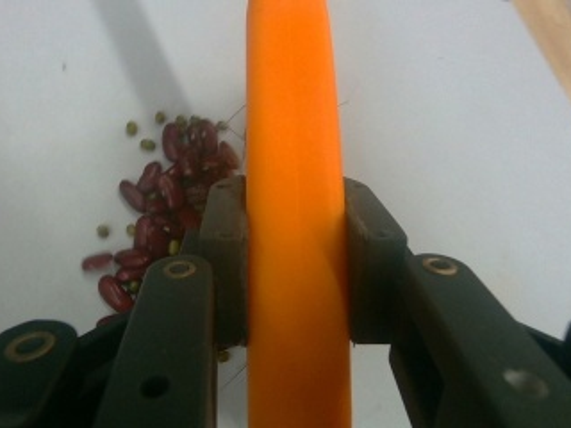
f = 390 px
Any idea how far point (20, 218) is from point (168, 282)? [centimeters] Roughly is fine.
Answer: 10 centimeters
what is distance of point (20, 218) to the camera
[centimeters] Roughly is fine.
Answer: 14 centimeters
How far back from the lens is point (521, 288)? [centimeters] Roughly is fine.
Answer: 22 centimeters
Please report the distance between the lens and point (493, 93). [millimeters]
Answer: 250 millimeters
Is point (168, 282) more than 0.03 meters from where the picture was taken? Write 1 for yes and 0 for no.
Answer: 1
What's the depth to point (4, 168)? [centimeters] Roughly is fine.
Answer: 14 centimeters
